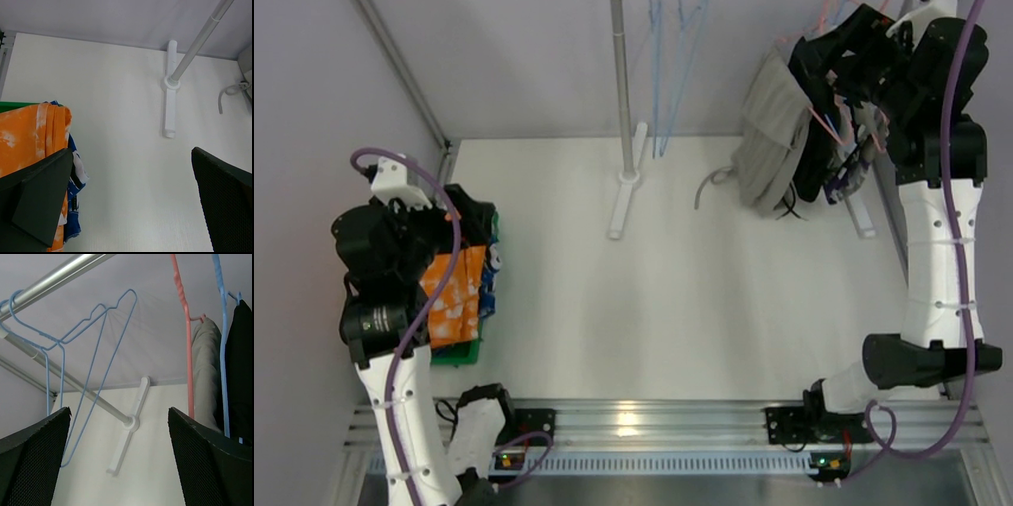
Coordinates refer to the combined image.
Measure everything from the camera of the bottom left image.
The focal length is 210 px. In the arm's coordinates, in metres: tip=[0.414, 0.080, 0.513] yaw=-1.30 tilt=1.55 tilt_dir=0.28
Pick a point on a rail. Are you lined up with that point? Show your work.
Rail: pixel (49, 283)
Spot straight below the gripper: (220, 502)
Gap right in the picture ≈ -0.068 m
Gap up in the picture ≈ 0.169 m
Picture right, in the arm's axes = (cos(yaw), sin(yaw)) = (cos(-1.30), sin(-1.30)) = (0.267, -0.964)
Picture up, in the arm's axes = (-sin(yaw), cos(yaw)) = (0.964, 0.267)
Move = gap right × picture right + gap up × picture up = -0.068 × (0.267, -0.964) + 0.169 × (0.964, 0.267) = (0.145, 0.111) m
Goal = tip + move = (0.414, 0.080) + (0.145, 0.111) = (0.559, 0.191) m
Length of the move = √(0.145² + 0.111²) = 0.183 m
Lined up (within 0.02 m)? 0.183 ≥ 0.02, so no
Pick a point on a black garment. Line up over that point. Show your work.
Black garment: pixel (245, 369)
Spot straight below the gripper: (220, 502)
Gap right in the picture ≈ 0.113 m
Gap up in the picture ≈ 0.106 m
Picture right, in the arm's axes = (cos(yaw), sin(yaw)) = (cos(-1.30), sin(-1.30)) = (0.267, -0.964)
Picture up, in the arm's axes = (-sin(yaw), cos(yaw)) = (0.964, 0.267)
Move = gap right × picture right + gap up × picture up = 0.113 × (0.267, -0.964) + 0.106 × (0.964, 0.267) = (0.132, -0.081) m
Goal = tip + move = (0.414, 0.080) + (0.132, -0.081) = (0.546, -0.001) m
Length of the move = √(0.132² + (-0.081)²) = 0.155 m
Lined up to begin with (within 0.02 m)? 0.155 ≥ 0.02, so no
